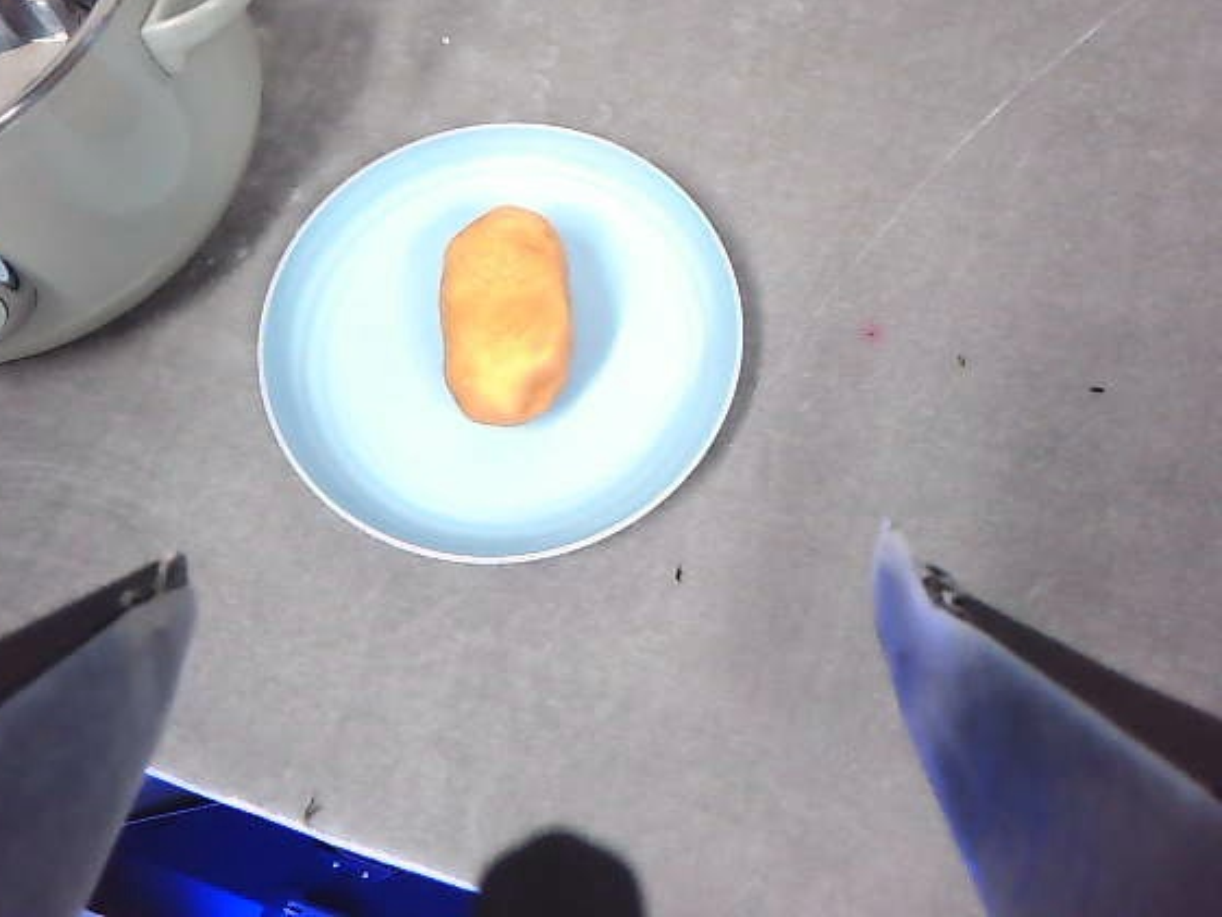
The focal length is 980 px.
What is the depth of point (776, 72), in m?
0.47
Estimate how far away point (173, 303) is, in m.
0.45
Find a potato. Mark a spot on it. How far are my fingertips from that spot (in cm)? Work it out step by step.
Where the fingertips would meet: pixel (541, 580), depth ≈ 13.4 cm
Potato: pixel (506, 314), depth ≈ 36.8 cm
Ahead = object depth - fingertip depth = 36.8 - 13.4 = 23.4 cm
Right of the fingertips ≈ -1.3 cm
Down from the fingertips ≈ -5.5 cm
Total distance = √(ahead² + right² + down²) = √(23.4² + (-1.3)² + (-5.5)²) = 24.1 cm
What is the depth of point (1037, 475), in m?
0.39
